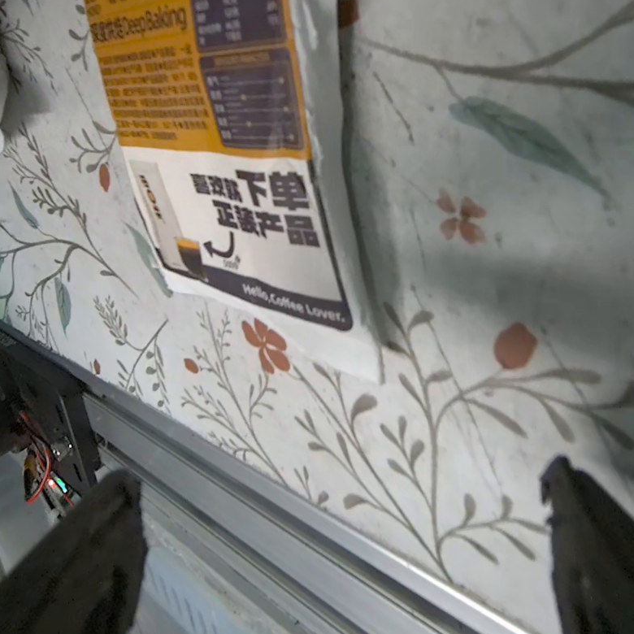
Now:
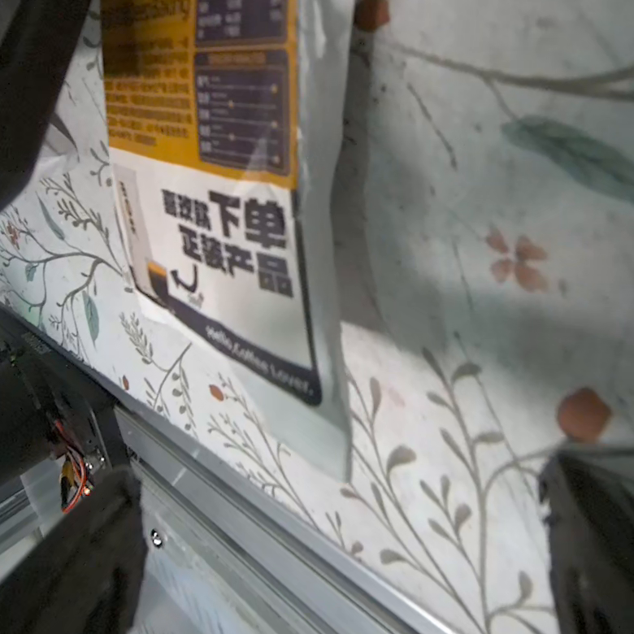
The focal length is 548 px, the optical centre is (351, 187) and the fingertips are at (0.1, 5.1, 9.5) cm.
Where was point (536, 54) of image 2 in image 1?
[477, 47]
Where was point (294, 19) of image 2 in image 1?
[289, 21]
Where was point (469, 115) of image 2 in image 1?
[423, 98]
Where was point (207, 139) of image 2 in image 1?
[226, 128]
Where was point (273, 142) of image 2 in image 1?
[287, 124]
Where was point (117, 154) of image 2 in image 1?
[134, 150]
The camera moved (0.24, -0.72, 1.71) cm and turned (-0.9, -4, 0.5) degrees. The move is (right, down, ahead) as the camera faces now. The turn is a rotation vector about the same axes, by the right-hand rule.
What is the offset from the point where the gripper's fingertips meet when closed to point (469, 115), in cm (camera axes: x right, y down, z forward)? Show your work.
Same point in image 1: (423, 98)
Lens distortion: small, but non-square pixels can throw off triangulation
Depth by eye ≈ 8.8 cm
Right of the camera = (x − centre x) × depth ÷ focal length = (469 − 351) × 8.8 ÷ 548 = 1.9 cm
Down from the camera = (y − centre y) × depth ÷ focal length = (115 − 187) × 8.8 ÷ 548 = -1.2 cm
Offset = (right, down, depth) − fingertips = (1.9, -1.2, 8.8) − (0.1, 5.1, 9.5) = (1.8, -6.3, -0.7) cm
Between the fingers? no
